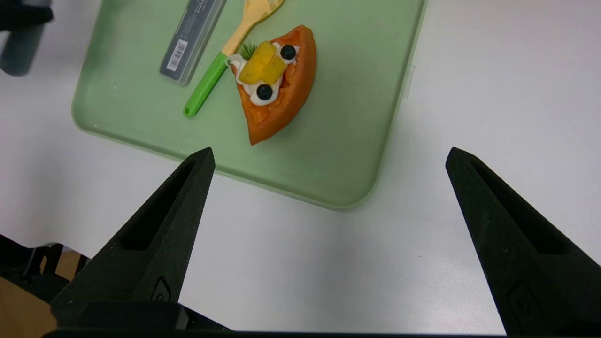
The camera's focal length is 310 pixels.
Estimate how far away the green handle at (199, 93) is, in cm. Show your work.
Physical size ≈ 7.7 cm
Edges: (185, 116), (225, 55)
Size in pixels = √((225 - 185)² + (116 - 55)²) = 73 px
Distance = focal length × physical size / size in pixels = 310 × 7.7 / 73 = 32.7 cm
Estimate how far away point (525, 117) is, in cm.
23.7
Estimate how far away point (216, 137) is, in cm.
31.8
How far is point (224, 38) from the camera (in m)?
0.328
